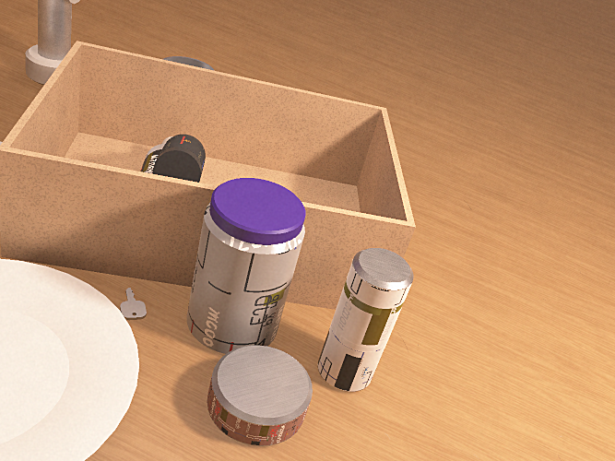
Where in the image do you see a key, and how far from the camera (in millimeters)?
(133, 307), 639 millimeters

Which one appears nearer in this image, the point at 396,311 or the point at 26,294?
the point at 396,311

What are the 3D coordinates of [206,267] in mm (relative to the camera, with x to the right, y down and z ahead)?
(-86, 32, 576)

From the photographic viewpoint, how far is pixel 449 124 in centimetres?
116.1

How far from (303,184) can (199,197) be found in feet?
0.924

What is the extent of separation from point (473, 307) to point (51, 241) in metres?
0.453

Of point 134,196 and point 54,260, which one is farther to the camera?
point 54,260

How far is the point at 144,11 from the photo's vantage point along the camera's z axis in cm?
124.8

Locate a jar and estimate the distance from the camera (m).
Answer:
(244, 264), 0.554 m

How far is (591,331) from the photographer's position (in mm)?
776

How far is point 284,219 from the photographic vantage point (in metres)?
0.559

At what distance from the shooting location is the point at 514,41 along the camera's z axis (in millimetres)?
1676

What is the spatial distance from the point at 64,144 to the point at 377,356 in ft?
1.488

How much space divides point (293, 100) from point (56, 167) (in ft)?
1.085

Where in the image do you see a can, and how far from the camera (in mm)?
(259,395), 547 mm

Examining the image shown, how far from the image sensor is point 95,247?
25.72 inches

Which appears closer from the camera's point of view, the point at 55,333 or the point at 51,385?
the point at 51,385

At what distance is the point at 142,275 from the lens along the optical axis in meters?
0.674

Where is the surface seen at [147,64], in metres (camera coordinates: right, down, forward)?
(-0.191, -0.198, 0.810)

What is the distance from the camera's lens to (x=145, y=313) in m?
0.636
